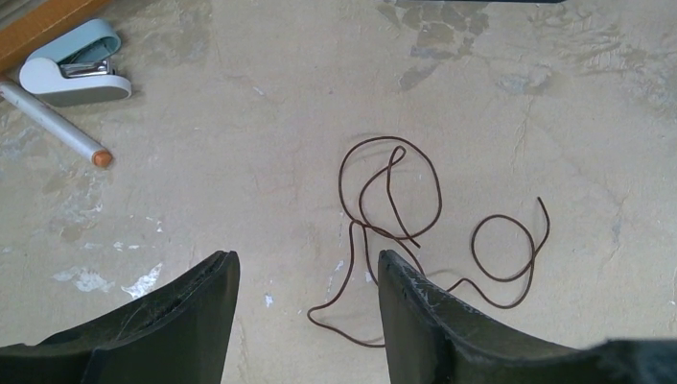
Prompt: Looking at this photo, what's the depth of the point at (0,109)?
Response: Around 28.7 centimeters

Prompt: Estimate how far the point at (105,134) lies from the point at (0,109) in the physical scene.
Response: Around 7.8 centimeters

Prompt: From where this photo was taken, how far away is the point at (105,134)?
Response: Around 29.1 centimeters

